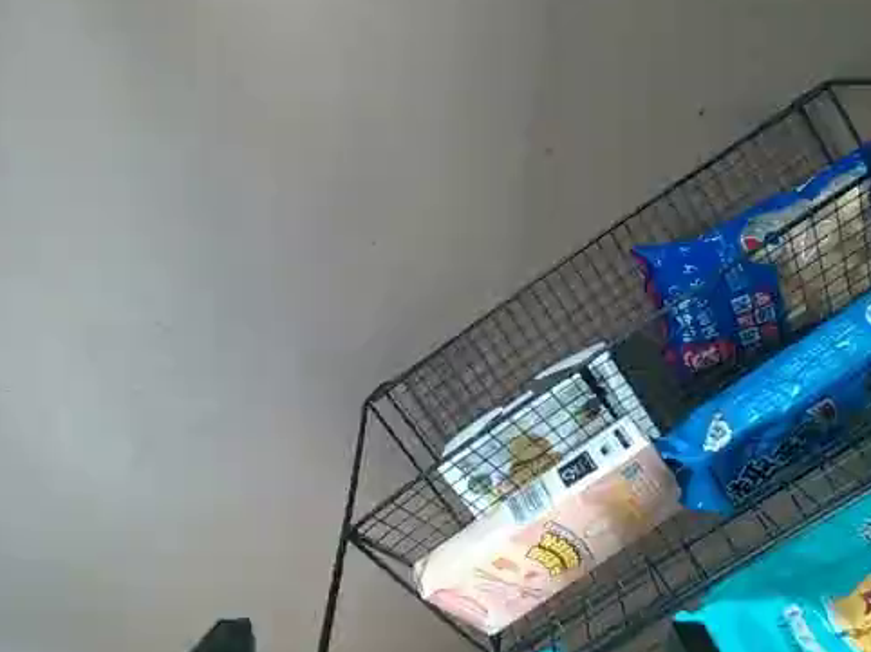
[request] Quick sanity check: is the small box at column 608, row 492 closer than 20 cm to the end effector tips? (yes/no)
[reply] No
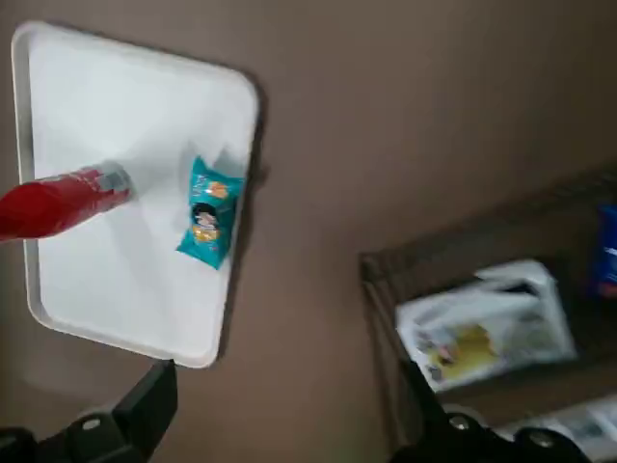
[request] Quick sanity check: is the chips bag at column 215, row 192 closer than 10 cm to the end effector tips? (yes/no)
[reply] No
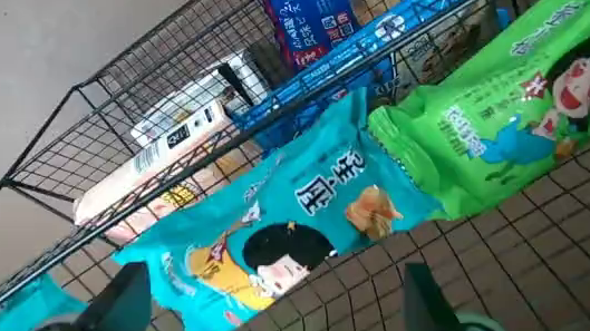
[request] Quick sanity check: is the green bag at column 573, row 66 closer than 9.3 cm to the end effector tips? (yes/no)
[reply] No
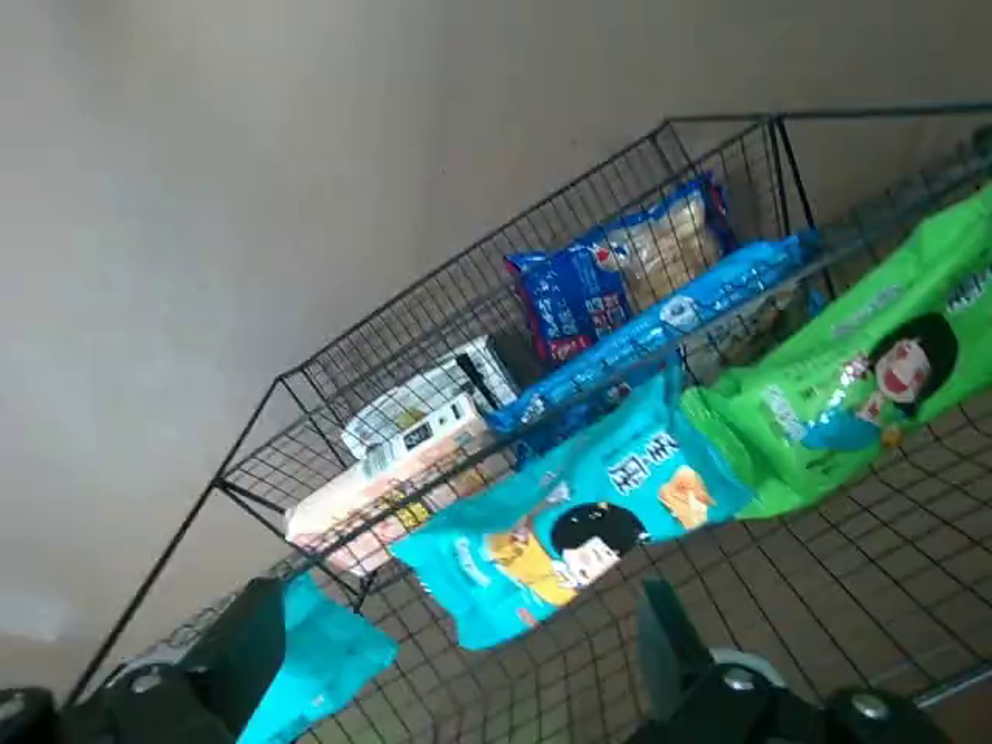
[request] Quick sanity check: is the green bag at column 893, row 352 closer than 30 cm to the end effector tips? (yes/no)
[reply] Yes
